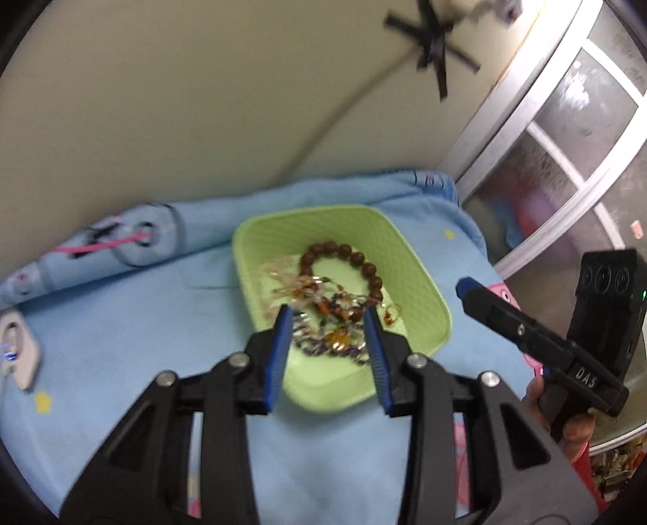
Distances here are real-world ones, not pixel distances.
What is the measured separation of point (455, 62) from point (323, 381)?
422mm

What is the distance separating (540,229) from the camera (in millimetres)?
353

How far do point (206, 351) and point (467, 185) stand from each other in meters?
0.58

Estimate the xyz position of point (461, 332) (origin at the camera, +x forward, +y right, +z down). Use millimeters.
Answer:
(283, 178, 101)

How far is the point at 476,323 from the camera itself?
0.986ft

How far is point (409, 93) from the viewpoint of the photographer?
25.5 centimetres

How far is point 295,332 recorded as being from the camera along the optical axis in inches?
8.50

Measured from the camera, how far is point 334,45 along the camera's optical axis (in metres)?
0.16

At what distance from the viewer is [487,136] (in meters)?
0.39

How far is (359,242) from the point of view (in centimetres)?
28.8

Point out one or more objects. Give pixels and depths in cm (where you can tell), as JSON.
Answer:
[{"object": "blue cartoon-print cloth", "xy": [121, 322], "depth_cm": 15.8}, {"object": "light green tray", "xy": [420, 282], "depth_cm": 24.9}, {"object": "brown bead bracelet", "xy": [356, 259]}]

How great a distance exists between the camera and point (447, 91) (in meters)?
0.28

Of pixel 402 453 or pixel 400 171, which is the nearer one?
pixel 402 453

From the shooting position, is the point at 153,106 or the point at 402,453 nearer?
the point at 153,106

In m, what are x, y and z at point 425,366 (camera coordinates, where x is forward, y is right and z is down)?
(0.070, 0.031, 0.035)

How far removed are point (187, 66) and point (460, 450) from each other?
43.7cm

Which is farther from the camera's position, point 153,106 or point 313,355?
point 313,355

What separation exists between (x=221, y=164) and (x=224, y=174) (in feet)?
0.04
